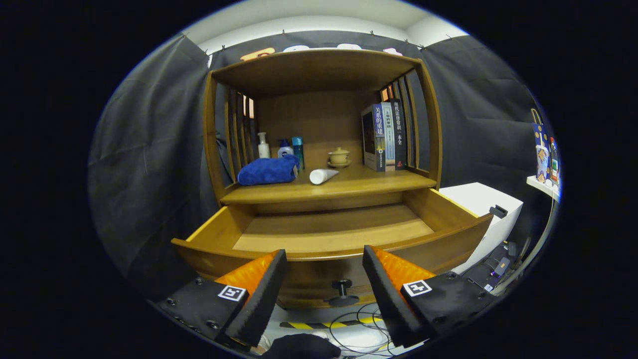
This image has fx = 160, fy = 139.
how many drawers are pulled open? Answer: One drawer is pulled open.
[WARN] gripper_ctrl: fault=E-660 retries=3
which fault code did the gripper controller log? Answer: E-660
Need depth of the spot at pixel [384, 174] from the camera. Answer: approximately 49.4 cm
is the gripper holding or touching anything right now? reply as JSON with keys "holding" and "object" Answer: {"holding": false, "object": null}
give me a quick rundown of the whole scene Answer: A wooden cabinet with an open, empty-looking drawer sits in front of the gripper, with dark cloth hung around it. The shelf above the drawer holds a folded blue cloth, some bottles, a white cylinder, a tan lidded cup and a few upright books. A white box is to the right, and cables and yellow-black tape are on the floor.
